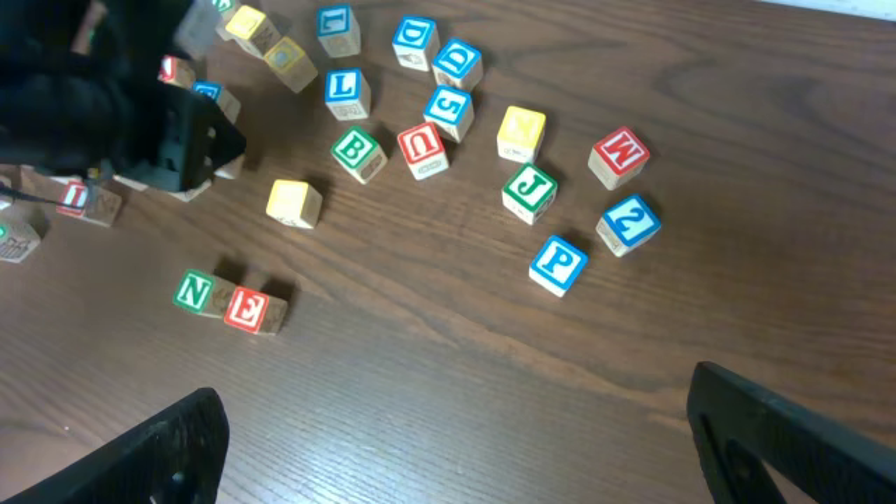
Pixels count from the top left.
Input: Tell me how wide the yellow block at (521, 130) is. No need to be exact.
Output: 3 centimetres.
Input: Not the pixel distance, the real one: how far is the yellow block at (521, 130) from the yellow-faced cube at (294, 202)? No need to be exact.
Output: 19 centimetres.
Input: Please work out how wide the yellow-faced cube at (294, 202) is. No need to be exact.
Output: 4 centimetres.
